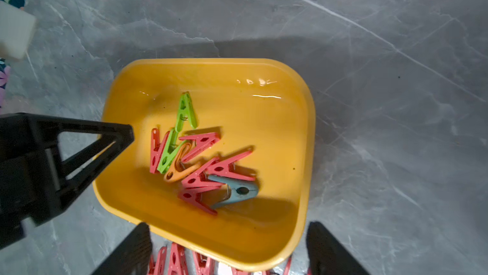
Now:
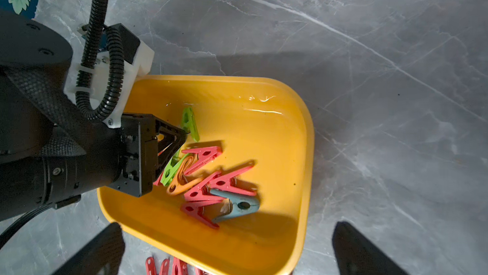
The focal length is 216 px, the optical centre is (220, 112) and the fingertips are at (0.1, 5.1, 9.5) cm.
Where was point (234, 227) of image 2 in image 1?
[232, 213]
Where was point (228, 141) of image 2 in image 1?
[226, 127]
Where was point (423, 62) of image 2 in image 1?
[423, 44]
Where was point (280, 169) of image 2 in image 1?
[279, 154]
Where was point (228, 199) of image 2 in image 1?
[226, 184]
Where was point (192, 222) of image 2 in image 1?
[190, 208]
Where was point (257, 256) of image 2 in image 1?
[256, 240]
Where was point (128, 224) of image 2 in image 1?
[125, 211]
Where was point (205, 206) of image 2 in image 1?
[204, 192]
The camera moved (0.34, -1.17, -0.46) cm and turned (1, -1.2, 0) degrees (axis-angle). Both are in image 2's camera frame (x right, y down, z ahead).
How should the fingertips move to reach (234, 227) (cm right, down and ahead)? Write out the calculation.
Same point in image 1: (232, 213)
Lens distortion: small
Without the rotation = (232, 213) rotated by (-1, 1.2, 0) degrees = (237, 218)
Shift in y = 218 − 227 = -9 px, too small to triangulate
Depth ≈ 23.7 cm
Right of the camera ≈ 1.5 cm
Down from the camera ≈ 11.9 cm
From the fingertips = (right, down, depth) − fingertips = (1.5, 11.9, 23.7) − (0.1, 5.1, 9.5) = (1.4, 6.8, 14.2) cm
Would the fingertips close on that exact spot? no
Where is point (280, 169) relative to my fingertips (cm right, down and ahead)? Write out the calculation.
Same point in image 1: (279, 154)
Lens distortion: small, but non-square pixels can throw off triangulation
Depth ≈ 23.3 cm
Right of the camera ≈ 6.5 cm
Down from the camera ≈ 5.8 cm
From the fingertips = (right, down, depth) − fingertips = (6.5, 5.8, 23.3) − (0.1, 5.1, 9.5) = (6.4, 0.7, 13.8) cm
Would the fingertips close on that exact spot? no
